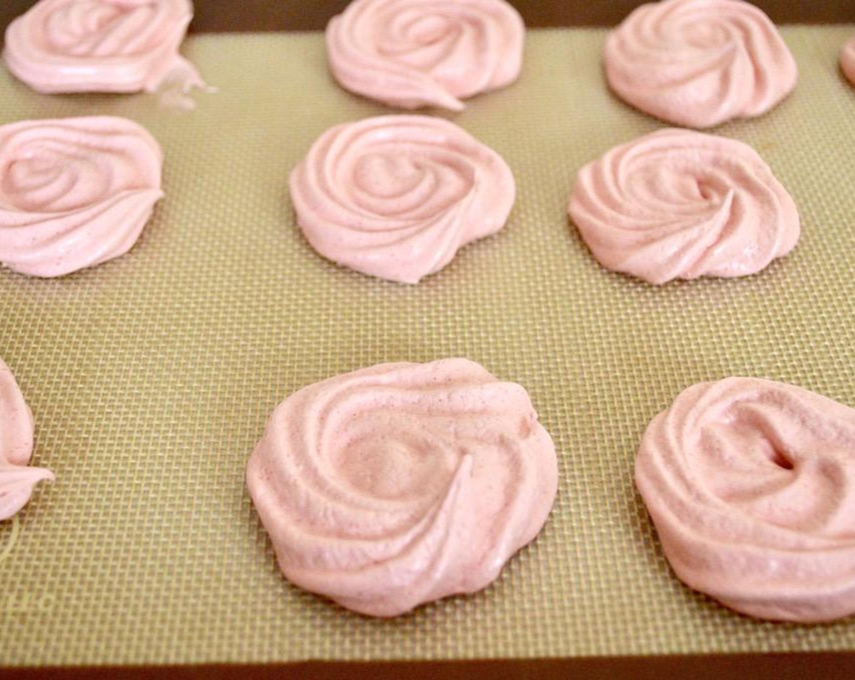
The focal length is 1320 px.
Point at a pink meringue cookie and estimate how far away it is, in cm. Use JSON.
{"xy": [402, 482], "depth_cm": 25.9}
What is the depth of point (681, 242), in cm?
29.7
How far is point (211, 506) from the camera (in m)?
0.268
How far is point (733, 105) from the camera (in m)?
0.334
